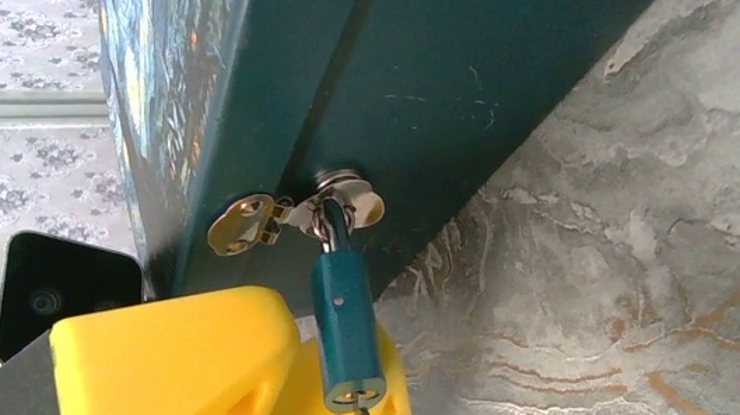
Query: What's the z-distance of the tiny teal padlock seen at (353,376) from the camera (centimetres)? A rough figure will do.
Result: 9
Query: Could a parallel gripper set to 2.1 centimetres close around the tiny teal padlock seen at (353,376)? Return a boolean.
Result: True
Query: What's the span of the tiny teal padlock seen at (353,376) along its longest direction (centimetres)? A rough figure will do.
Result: 4
